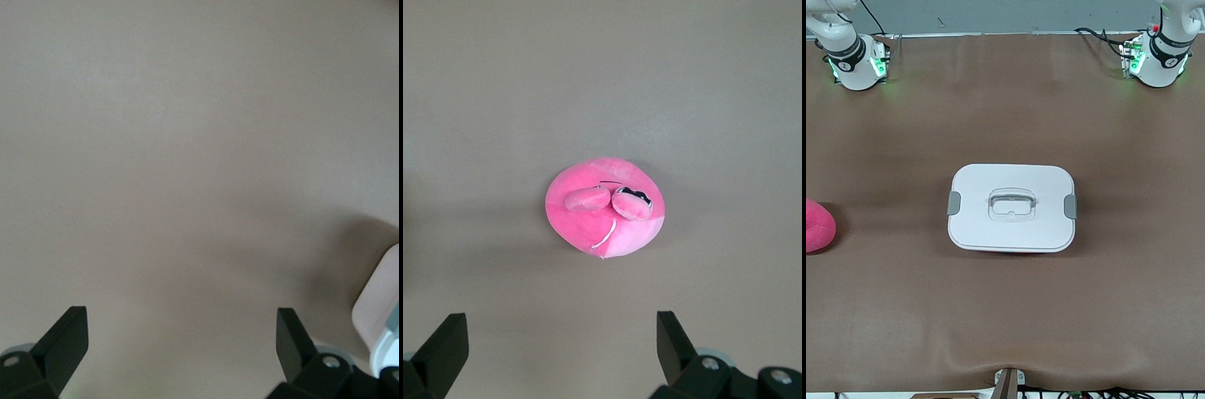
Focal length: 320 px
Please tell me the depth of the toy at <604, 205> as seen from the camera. 423 mm.
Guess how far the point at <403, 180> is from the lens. 569 mm.
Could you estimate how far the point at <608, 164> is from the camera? 503 mm.
